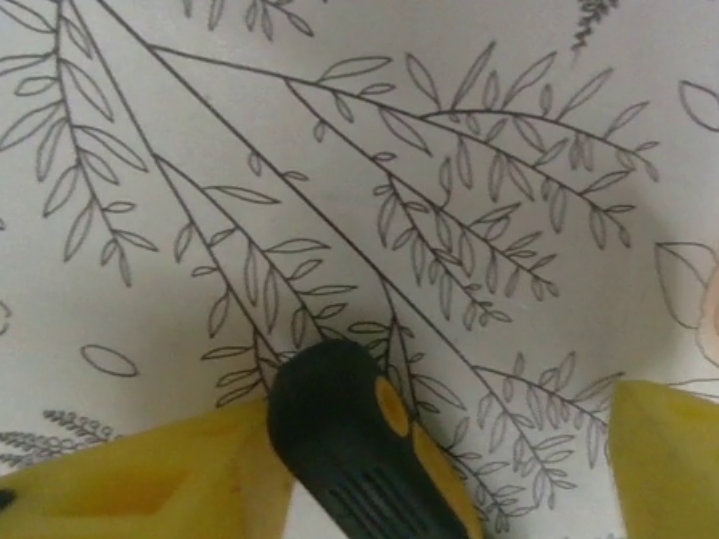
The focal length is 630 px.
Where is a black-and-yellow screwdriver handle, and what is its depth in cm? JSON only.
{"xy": [347, 445], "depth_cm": 7.7}
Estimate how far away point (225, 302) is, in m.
0.087
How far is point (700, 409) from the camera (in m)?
0.080
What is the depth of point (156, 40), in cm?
7.6
